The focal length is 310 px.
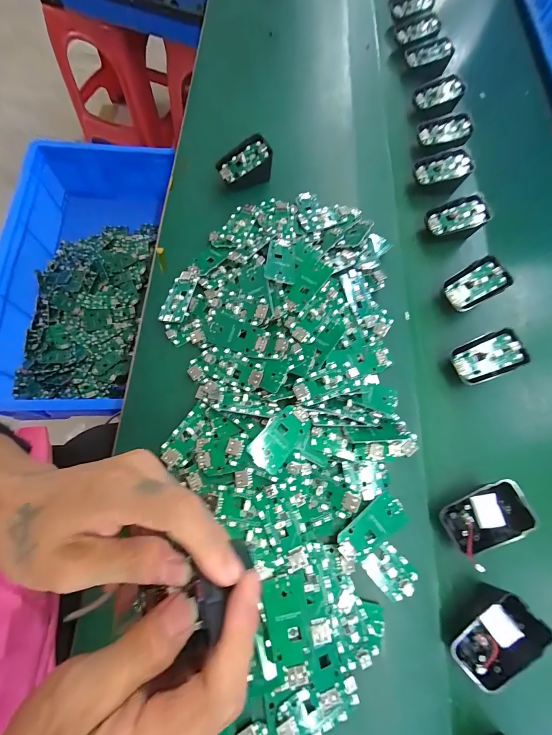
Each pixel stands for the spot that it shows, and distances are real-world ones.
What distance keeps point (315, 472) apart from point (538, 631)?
20.0cm

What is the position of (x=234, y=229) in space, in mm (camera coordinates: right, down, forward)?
(-49, -166, 374)

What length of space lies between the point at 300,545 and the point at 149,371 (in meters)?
0.220

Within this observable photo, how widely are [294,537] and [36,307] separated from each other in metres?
0.756

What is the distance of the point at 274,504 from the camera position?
0.850 ft

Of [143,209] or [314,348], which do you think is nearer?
[314,348]

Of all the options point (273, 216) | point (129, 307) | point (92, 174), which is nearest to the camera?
point (273, 216)

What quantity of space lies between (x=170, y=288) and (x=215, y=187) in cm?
15.7

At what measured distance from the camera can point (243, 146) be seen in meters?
0.389

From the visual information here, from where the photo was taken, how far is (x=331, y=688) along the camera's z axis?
234 millimetres

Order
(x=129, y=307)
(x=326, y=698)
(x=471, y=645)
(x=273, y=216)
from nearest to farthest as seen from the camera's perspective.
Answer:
(x=326, y=698) → (x=471, y=645) → (x=273, y=216) → (x=129, y=307)

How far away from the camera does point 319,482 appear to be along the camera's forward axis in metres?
0.279

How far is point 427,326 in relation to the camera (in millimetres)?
374

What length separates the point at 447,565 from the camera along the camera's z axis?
0.294 meters

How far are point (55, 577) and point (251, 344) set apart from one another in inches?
8.64

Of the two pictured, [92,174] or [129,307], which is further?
[92,174]

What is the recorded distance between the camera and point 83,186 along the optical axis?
0.816m

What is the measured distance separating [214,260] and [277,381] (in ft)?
0.546

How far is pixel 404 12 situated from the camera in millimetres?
561

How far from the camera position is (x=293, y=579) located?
244 mm

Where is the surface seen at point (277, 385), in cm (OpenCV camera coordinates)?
(0.2, 1.8, 30.0)

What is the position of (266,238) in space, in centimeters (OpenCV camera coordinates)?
(-1.1, -14.7, 35.5)

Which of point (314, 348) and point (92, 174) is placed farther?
point (92, 174)
